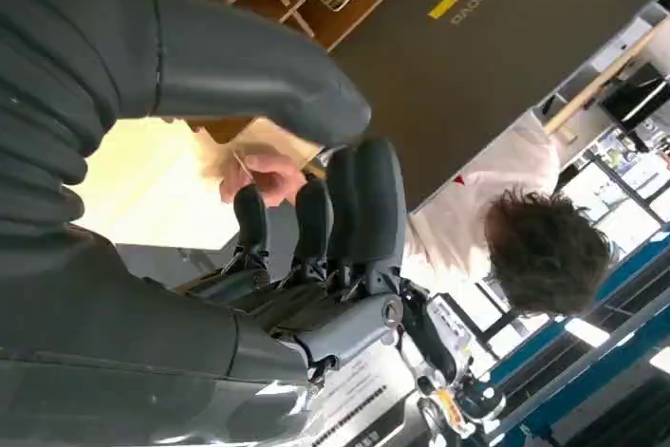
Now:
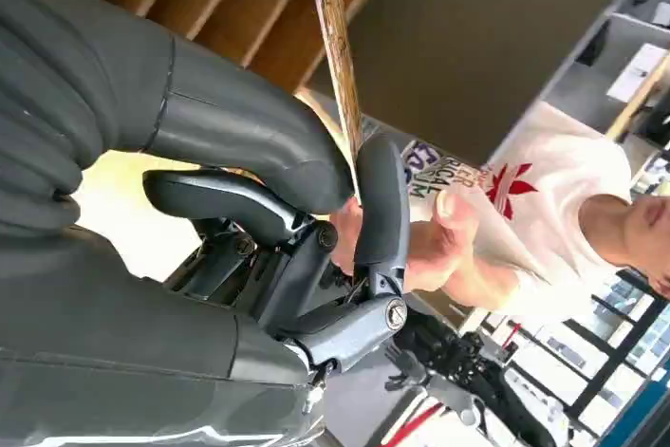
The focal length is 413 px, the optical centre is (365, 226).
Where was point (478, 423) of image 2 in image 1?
[395, 344]
